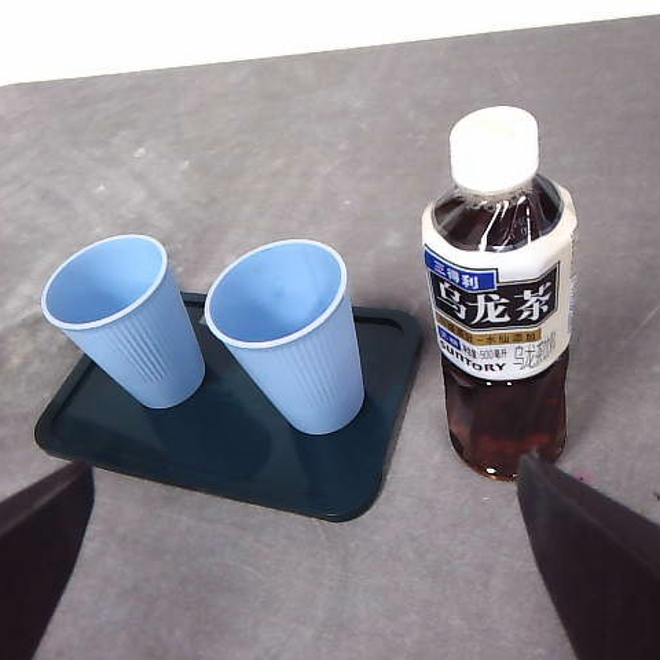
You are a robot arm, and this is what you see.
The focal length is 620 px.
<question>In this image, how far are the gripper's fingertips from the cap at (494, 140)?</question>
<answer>6.0 in</answer>
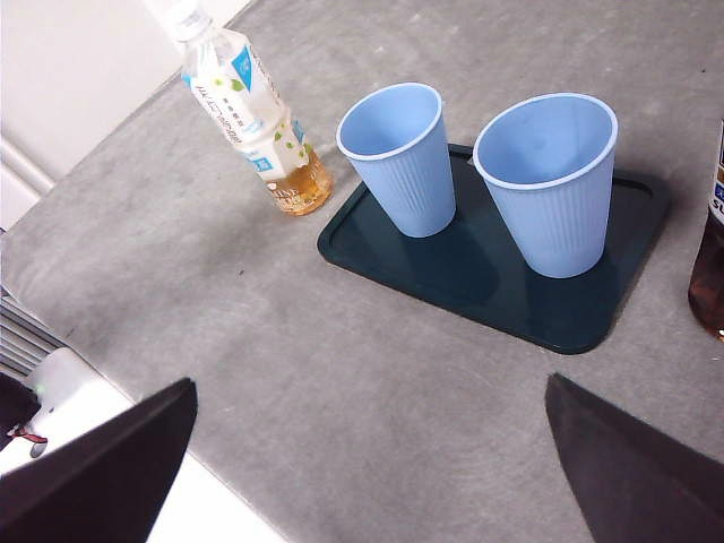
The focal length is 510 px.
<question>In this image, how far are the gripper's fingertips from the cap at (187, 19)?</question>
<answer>14.3 in</answer>
